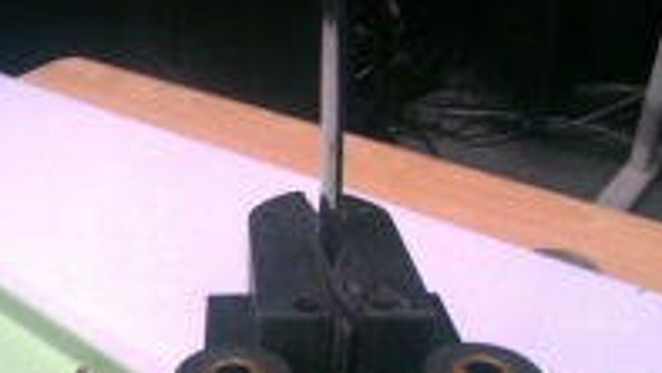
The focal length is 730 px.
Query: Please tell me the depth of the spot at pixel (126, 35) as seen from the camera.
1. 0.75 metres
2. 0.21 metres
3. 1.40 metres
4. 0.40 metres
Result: 3. 1.40 metres
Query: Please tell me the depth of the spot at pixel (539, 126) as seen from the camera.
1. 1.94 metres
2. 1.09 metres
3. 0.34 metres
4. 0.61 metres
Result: 1. 1.94 metres
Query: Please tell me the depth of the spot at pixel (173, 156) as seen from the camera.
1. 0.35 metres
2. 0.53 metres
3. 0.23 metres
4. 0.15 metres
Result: 2. 0.53 metres
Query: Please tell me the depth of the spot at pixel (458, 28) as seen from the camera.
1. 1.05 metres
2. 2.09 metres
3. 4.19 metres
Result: 2. 2.09 metres
